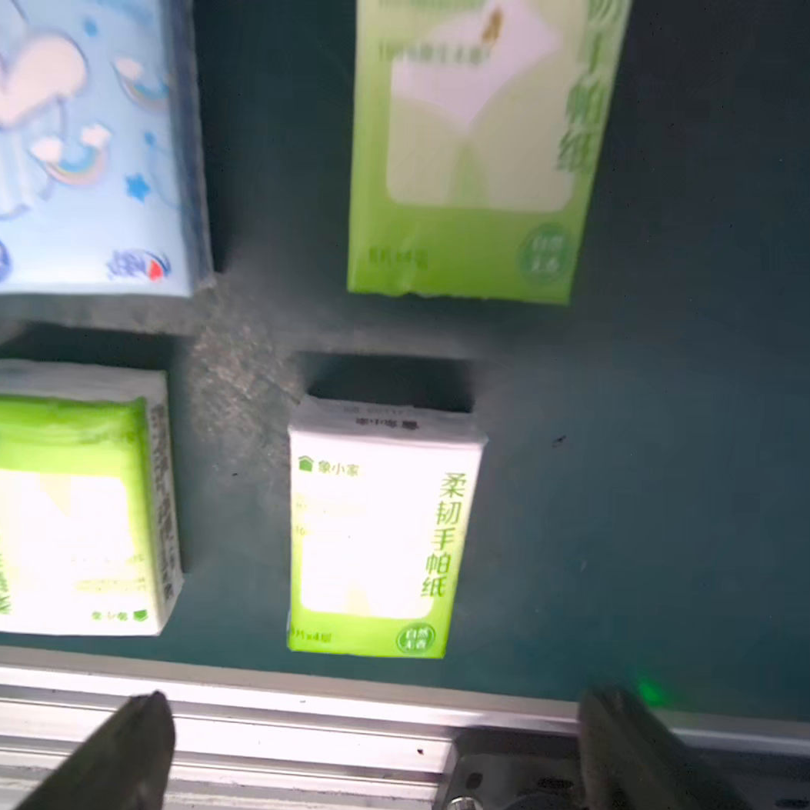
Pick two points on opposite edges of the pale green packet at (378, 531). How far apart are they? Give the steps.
Real size ~ 4.9 cm
Edge pixels: (292, 522), (464, 540)
Size in pixels = sqrt((464 - 292)**2 + (540 - 522)**2) = 173 px
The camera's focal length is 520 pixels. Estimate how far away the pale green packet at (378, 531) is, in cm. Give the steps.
Depth = focal length * real size / size in pixels = 520 * 4.9 / 173 = 14.7 cm
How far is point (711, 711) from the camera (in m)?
0.221
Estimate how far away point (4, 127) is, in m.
0.110
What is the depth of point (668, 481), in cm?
17.6
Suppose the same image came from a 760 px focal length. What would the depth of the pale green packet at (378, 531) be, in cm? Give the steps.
Depth = focal length * real size / size in pixels = 760 * 4.9 / 173 = 21.5 cm
